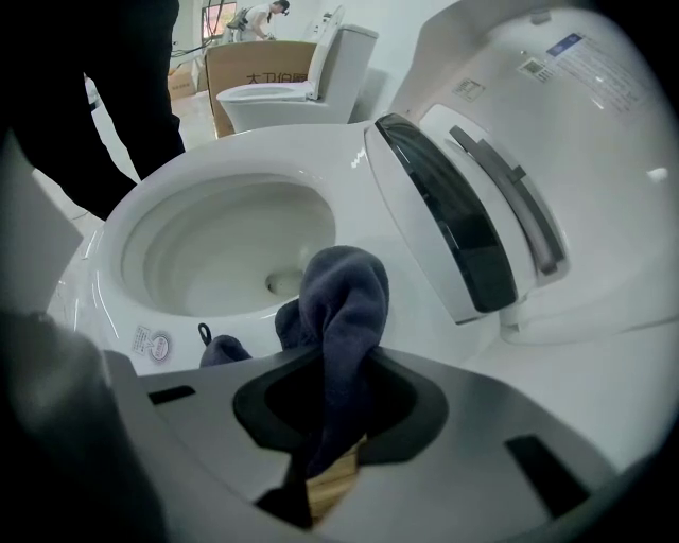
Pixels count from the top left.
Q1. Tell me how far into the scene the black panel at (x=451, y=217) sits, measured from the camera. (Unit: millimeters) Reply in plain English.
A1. Along the camera's viewing axis, the black panel at (x=451, y=217) is 120 mm out.

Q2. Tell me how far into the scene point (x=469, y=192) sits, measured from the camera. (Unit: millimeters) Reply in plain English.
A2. Along the camera's viewing axis, point (x=469, y=192) is 118 mm out.

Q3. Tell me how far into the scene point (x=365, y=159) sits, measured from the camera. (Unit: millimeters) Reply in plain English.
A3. Along the camera's viewing axis, point (x=365, y=159) is 194 mm out.

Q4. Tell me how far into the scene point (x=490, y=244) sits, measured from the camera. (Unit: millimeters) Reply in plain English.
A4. Along the camera's viewing axis, point (x=490, y=244) is 103 mm out.

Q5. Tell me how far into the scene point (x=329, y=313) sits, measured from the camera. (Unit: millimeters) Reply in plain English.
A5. Along the camera's viewing axis, point (x=329, y=313) is 101 mm out.

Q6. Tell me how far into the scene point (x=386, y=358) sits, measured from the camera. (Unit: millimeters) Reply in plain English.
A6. Along the camera's viewing axis, point (x=386, y=358) is 79 mm out.

